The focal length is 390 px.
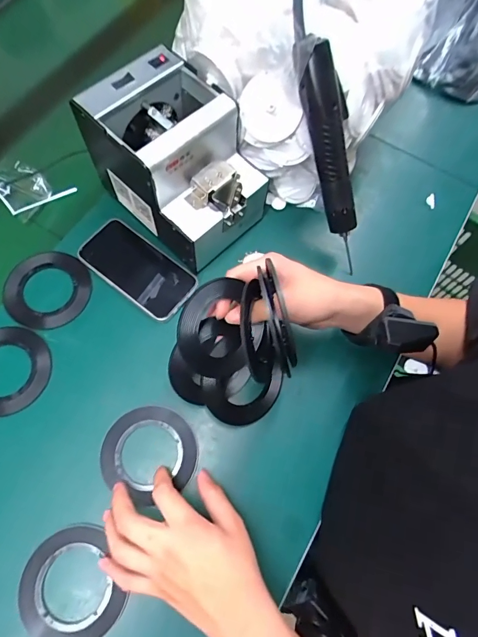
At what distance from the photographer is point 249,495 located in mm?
407

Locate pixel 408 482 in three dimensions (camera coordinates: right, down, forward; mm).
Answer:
(125, 121, 285)

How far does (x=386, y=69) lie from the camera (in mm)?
419

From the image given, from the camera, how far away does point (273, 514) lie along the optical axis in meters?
0.399

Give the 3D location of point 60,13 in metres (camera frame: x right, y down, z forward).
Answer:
(-0.399, -0.684, 0.868)

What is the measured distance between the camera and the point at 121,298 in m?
0.468

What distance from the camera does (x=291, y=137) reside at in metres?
0.450

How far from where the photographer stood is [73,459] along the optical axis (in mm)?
422

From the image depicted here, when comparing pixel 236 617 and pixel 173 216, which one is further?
pixel 173 216

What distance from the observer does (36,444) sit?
0.421m

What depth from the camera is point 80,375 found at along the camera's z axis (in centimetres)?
44.7

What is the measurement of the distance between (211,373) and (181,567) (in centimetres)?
16.8

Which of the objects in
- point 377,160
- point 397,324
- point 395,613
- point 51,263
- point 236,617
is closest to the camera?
point 395,613

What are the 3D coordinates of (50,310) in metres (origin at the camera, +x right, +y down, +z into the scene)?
(-0.225, -0.010, 0.462)

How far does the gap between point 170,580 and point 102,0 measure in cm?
120.3

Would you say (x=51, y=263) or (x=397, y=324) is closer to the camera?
(x=397, y=324)

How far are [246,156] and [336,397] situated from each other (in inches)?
12.28

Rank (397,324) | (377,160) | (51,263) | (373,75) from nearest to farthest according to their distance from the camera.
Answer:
(397,324) → (373,75) → (51,263) → (377,160)

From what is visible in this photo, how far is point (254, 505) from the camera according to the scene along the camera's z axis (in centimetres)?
40.2

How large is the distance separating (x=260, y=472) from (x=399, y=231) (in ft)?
1.238

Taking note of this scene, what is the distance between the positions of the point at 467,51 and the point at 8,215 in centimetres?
75.0

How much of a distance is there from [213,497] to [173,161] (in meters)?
0.334
